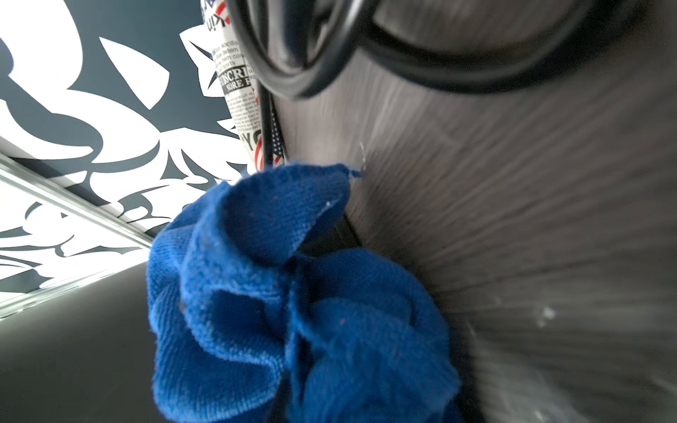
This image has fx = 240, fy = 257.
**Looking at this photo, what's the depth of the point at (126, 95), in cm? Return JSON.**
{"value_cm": 38.6}

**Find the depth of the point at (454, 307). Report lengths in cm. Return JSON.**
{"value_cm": 7.8}

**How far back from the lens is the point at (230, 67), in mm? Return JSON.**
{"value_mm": 197}

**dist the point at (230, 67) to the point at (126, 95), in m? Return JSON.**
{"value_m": 0.318}

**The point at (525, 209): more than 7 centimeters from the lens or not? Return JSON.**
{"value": false}

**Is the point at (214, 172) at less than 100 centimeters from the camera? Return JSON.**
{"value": true}

